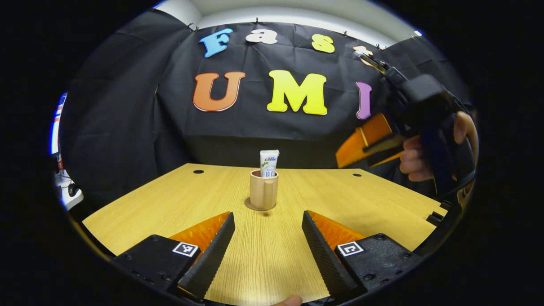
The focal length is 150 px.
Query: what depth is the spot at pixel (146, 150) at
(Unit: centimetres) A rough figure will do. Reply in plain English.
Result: The depth of the spot at pixel (146, 150) is 57 centimetres.
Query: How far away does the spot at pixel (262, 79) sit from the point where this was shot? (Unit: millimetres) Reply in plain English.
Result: Relative to the camera, the spot at pixel (262, 79) sits at a depth of 699 millimetres.
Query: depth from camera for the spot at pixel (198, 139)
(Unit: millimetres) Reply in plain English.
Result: Relative to the camera, the spot at pixel (198, 139) sits at a depth of 680 millimetres.
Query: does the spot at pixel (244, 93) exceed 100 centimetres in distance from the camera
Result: no
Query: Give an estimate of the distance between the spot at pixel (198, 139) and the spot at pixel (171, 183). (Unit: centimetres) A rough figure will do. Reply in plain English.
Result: The Euclidean distance from the spot at pixel (198, 139) to the spot at pixel (171, 183) measures 33 centimetres.
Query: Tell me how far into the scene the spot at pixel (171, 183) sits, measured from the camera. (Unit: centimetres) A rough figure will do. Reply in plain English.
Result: The spot at pixel (171, 183) has a depth from the camera of 43 centimetres.
